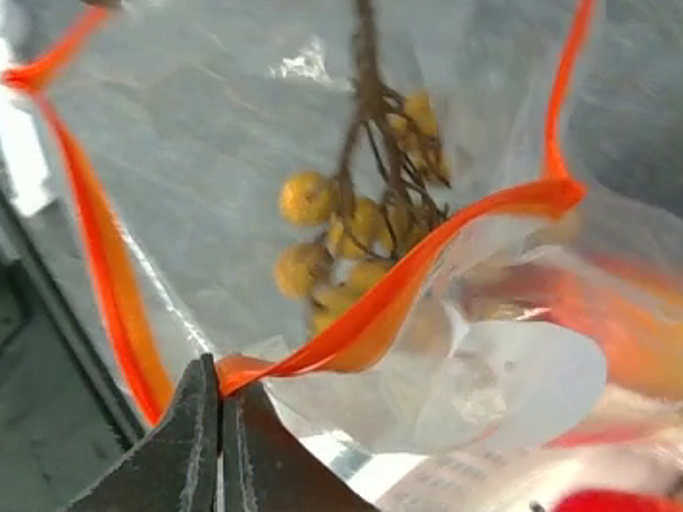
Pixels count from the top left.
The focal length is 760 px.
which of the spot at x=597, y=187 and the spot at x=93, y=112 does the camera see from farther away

the spot at x=93, y=112

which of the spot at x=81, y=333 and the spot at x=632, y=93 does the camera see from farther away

the spot at x=81, y=333

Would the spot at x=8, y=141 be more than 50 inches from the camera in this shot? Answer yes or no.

no

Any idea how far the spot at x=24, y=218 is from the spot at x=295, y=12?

9.8 inches

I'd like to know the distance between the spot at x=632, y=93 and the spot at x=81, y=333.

14.1 inches

